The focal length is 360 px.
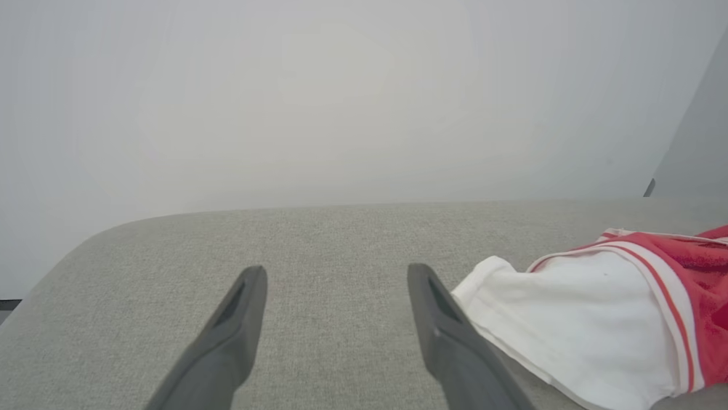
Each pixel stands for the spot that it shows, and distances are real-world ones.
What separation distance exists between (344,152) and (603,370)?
46.7 cm

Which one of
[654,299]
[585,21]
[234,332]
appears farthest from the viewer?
[585,21]

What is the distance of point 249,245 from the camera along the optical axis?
347 mm

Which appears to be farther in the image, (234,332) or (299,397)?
(299,397)

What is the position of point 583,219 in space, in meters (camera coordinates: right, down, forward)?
(0.220, 0.014, 0.371)

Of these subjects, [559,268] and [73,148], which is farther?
[73,148]

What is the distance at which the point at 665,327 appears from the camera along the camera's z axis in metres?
0.202

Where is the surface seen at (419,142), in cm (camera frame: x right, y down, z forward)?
(8.9, -10.3, 59.9)

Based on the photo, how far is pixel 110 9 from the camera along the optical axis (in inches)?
17.91

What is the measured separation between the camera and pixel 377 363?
22.8 centimetres

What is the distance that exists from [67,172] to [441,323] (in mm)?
739

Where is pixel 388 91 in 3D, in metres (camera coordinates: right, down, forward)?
(0.035, -0.170, 0.549)

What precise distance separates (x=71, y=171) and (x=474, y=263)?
0.669 meters

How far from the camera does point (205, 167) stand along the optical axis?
23.50 inches

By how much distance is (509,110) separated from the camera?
58.4 cm

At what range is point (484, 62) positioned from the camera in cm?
54.0

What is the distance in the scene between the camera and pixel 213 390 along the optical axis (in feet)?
0.213

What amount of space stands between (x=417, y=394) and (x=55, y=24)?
631 mm

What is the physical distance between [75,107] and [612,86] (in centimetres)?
83.9

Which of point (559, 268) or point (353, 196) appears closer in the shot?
point (559, 268)

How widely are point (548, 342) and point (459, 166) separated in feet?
1.482

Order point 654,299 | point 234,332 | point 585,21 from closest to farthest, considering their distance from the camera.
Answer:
point 234,332
point 654,299
point 585,21

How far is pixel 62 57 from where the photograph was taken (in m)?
0.483
